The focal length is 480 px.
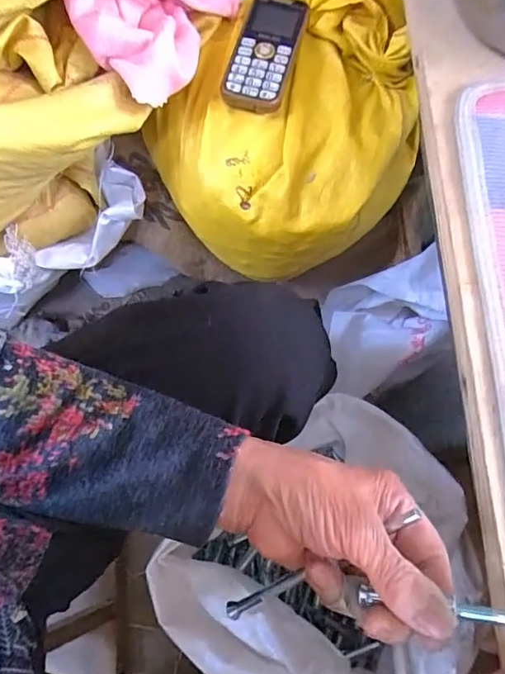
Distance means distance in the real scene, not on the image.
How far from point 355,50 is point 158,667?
79.7 centimetres

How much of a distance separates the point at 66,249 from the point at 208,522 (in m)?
0.399

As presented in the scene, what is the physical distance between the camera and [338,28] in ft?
1.600

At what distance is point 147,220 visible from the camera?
0.559 metres

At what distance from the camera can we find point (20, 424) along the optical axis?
0.284 metres

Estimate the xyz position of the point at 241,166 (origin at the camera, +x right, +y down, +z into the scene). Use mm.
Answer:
(-11, -162, 452)

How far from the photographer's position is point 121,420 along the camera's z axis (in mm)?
283

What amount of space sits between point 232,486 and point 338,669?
24.1cm

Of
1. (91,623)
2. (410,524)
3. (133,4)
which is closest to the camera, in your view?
(410,524)

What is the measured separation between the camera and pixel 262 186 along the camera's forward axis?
451 millimetres

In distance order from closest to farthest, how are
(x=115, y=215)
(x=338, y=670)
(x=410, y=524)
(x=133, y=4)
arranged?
1. (x=410, y=524)
2. (x=338, y=670)
3. (x=133, y=4)
4. (x=115, y=215)

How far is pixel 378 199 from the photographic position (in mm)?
471

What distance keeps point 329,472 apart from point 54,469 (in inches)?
6.48

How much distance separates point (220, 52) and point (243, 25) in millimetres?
44

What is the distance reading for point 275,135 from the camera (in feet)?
1.487

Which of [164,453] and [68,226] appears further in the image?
[68,226]

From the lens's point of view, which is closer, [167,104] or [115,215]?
[167,104]

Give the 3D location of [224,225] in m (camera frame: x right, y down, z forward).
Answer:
(-0.028, -0.112, 0.478)

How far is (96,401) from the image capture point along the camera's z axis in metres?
0.291

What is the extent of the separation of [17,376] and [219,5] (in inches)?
16.28

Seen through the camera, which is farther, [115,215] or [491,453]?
[115,215]

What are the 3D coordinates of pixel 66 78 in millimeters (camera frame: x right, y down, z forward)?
(-172, -239, 433)

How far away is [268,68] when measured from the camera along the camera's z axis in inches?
17.74
